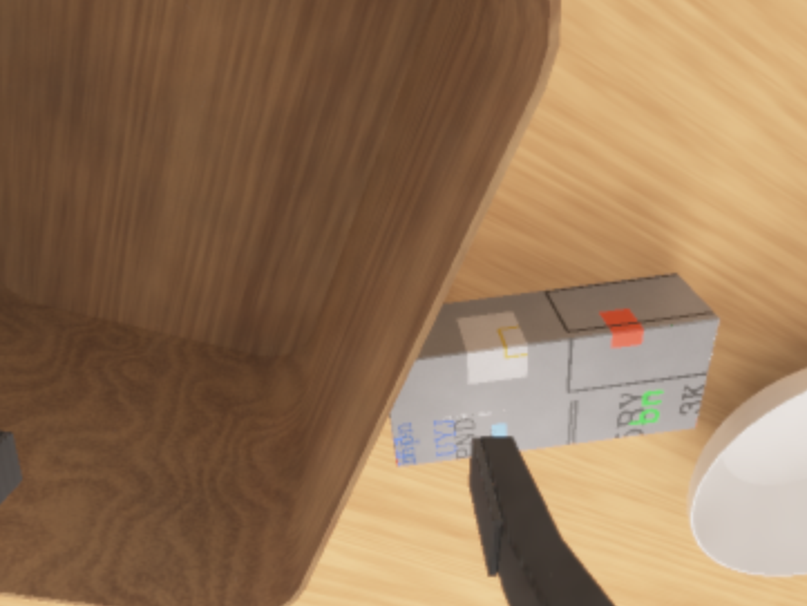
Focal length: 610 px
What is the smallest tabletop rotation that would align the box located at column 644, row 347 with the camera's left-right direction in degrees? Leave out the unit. 6
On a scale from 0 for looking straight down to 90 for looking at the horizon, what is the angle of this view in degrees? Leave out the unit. 33
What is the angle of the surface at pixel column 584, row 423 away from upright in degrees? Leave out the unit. 90
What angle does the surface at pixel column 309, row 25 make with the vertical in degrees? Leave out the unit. 90
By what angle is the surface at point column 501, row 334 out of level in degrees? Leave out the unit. 90
